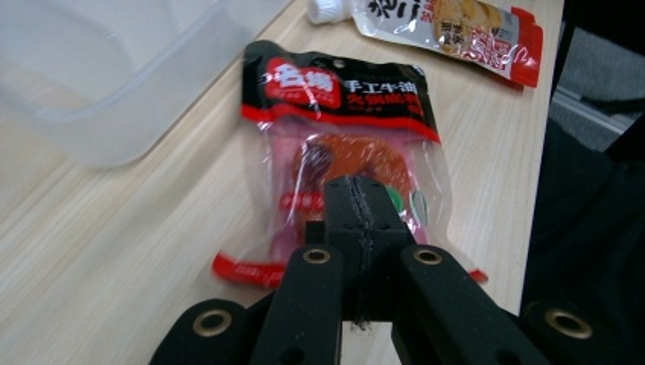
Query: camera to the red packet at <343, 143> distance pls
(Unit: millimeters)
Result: Measured from the camera, the red packet at <343, 143> is 162 millimeters away.
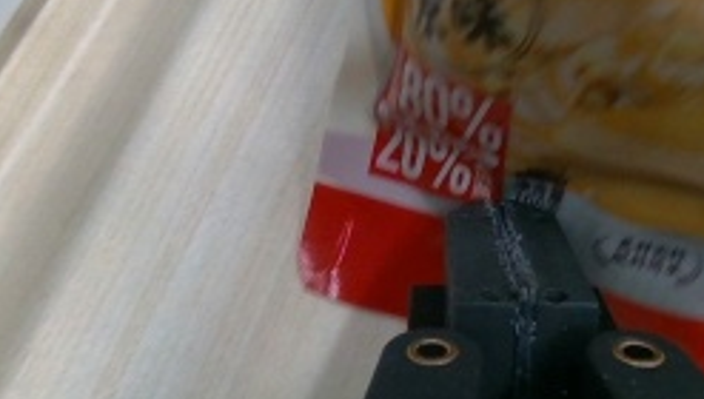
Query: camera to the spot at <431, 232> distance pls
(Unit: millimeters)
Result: Measured from the camera, the spot at <431, 232> is 97 millimeters away.
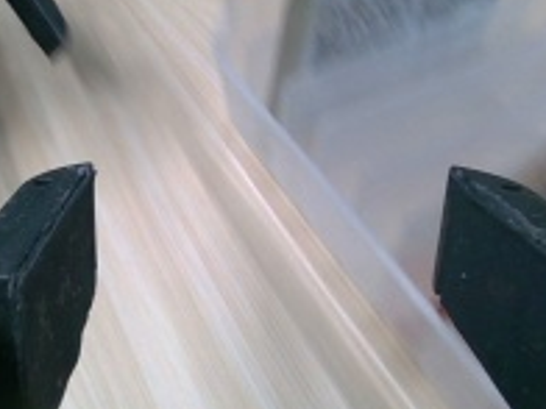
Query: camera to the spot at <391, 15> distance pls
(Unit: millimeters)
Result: Measured from the camera, the spot at <391, 15> is 253 millimeters away.
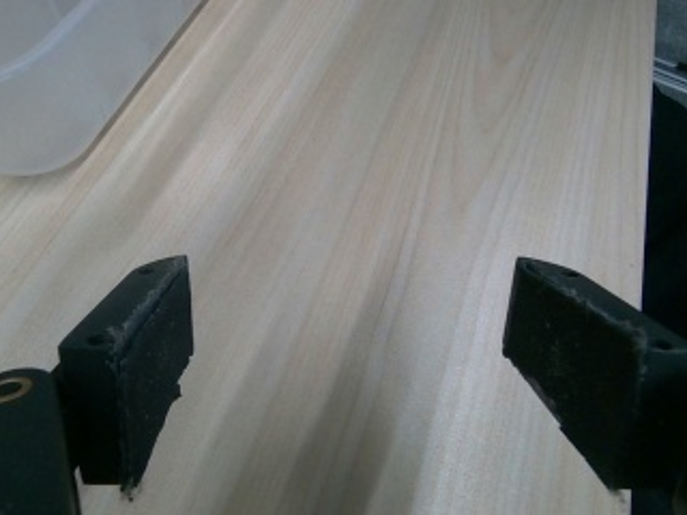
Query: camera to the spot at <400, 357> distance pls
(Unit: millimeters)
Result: Measured from the camera, the spot at <400, 357> is 146 millimeters away.
